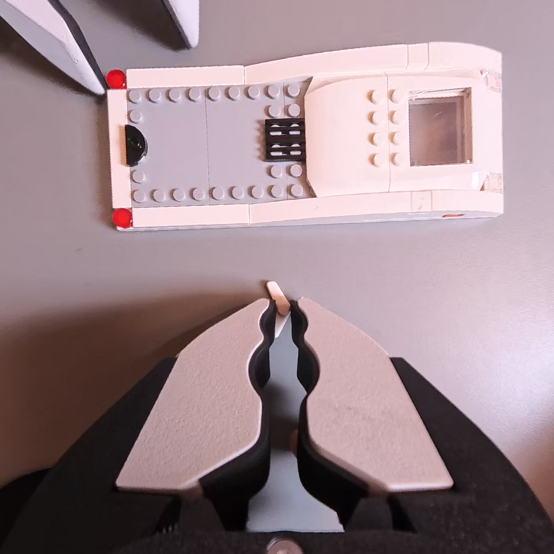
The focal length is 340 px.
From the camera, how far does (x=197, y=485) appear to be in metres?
0.059

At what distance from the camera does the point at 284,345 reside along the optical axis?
0.145 meters

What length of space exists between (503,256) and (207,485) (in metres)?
0.148

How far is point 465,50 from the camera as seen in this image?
146mm

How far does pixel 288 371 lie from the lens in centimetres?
14.3

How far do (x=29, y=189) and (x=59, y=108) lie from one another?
0.037 m

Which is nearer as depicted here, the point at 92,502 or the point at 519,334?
the point at 92,502

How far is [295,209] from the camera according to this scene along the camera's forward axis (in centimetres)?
14.3

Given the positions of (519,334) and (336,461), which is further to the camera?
(519,334)

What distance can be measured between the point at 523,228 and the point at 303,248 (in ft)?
0.310

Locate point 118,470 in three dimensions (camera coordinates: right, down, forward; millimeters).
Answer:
(-31, 38, 62)

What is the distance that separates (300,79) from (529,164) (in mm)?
103

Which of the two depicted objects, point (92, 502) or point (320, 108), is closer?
point (92, 502)

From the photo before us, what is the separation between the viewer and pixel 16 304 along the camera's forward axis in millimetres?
151

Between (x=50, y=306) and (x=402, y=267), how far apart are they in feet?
0.508

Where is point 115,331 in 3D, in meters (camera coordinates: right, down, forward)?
(-0.070, 0.025, 0.148)

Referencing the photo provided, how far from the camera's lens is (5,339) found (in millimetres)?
149

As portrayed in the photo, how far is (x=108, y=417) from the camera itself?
7.4 cm

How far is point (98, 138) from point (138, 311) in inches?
3.02

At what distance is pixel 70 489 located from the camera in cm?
5.9

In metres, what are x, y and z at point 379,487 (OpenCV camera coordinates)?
(0.019, 0.040, 0.058)
